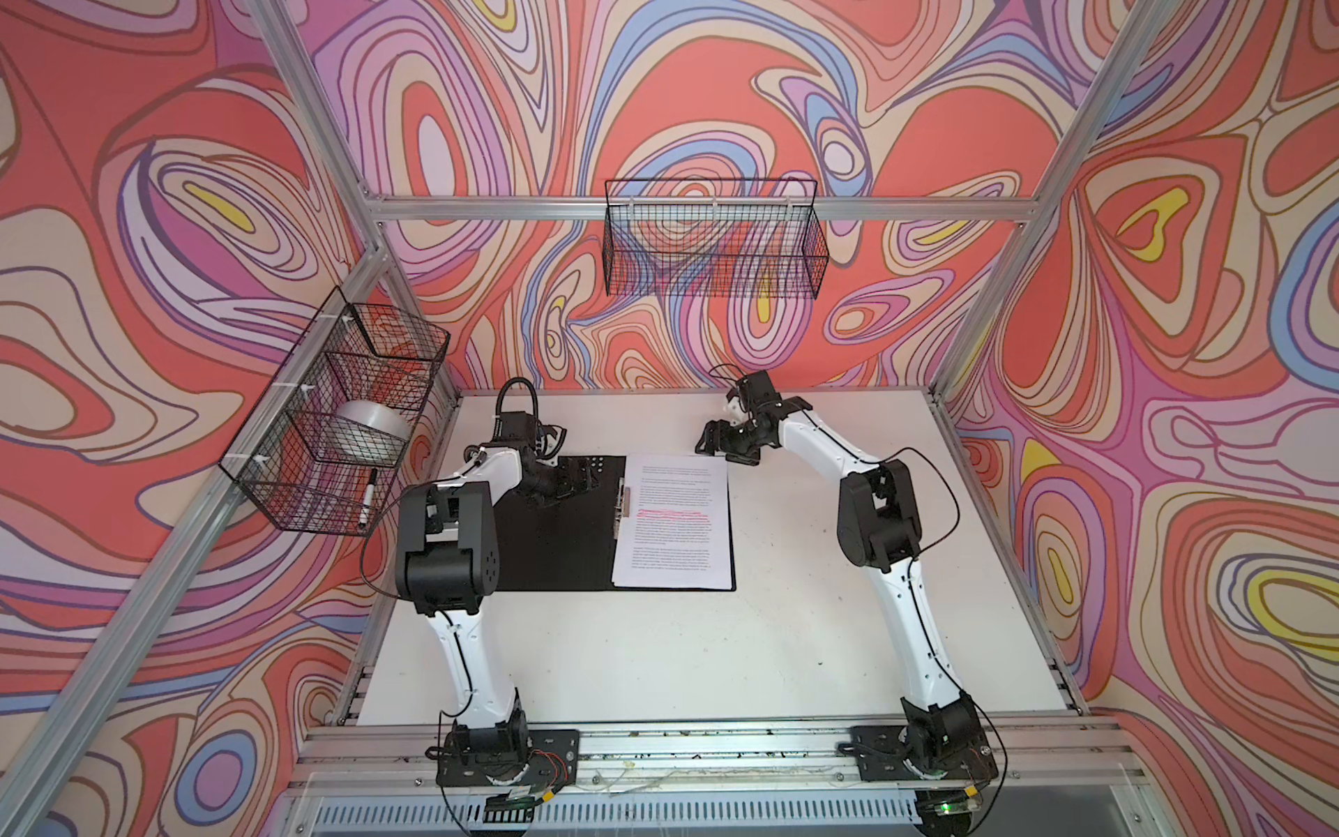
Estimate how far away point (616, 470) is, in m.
1.09
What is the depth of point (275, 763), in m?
0.70
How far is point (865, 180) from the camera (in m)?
0.92
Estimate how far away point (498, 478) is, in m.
0.68
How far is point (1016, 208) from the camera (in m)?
0.93
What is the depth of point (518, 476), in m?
0.75
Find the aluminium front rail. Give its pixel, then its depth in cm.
(1087, 753), 77.0 cm
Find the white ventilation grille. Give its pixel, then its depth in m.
(882, 812), 0.710 m
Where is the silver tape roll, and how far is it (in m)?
(374, 432), 0.713 m
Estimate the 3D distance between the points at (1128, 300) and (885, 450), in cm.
48.5
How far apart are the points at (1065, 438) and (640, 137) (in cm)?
89.0
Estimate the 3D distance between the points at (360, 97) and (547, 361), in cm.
57.0
